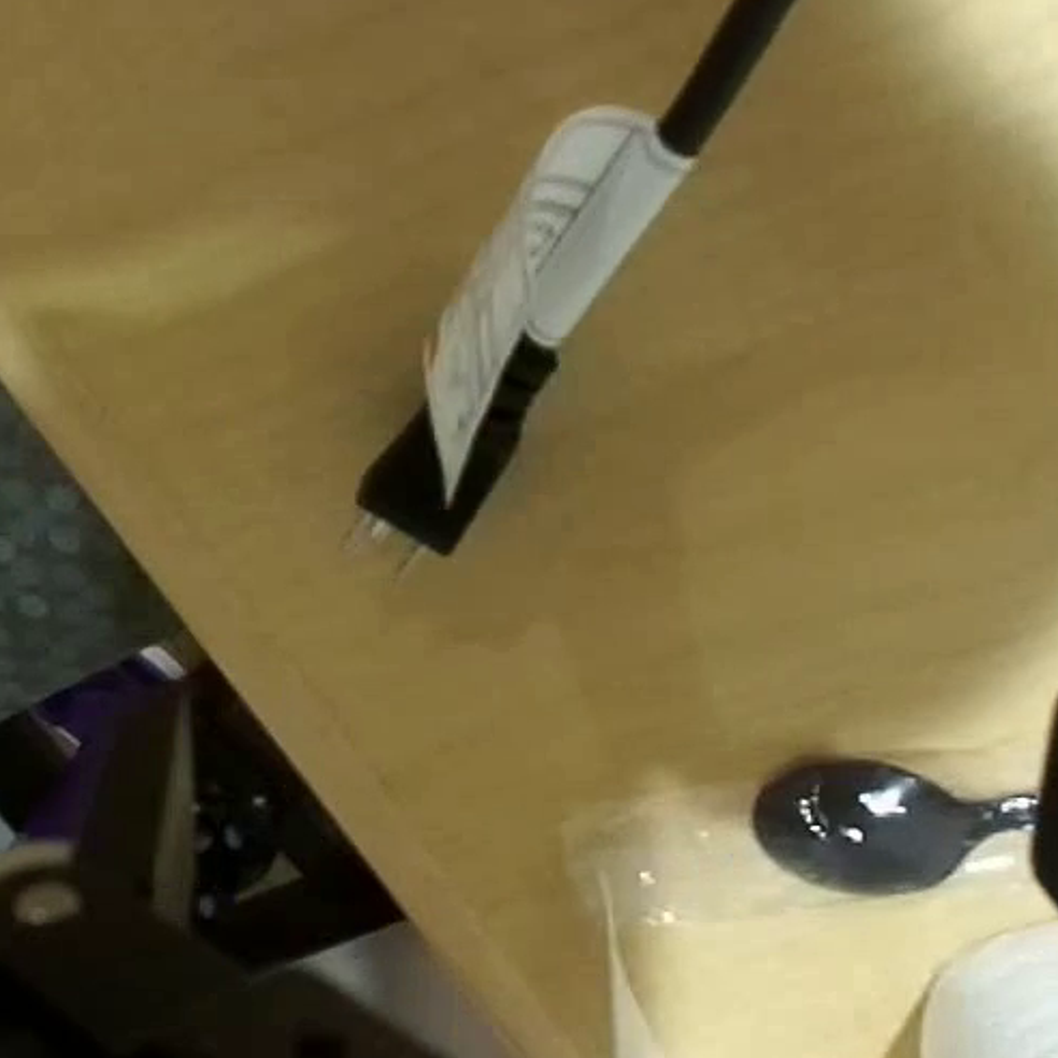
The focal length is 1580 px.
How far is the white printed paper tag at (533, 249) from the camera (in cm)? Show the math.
True span ~ 7.2 cm
Edge pixels: (433, 430), (612, 108)
Apparent span = sqrt((612 - 433)**2 + (430 - 108)**2) = 368 px
Distance from the camera = focal length * true span / apparent span = 1580 * 7.2 / 368 = 30.9 cm
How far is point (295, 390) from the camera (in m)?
0.325
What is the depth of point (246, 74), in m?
0.295
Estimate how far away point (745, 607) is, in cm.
33.1
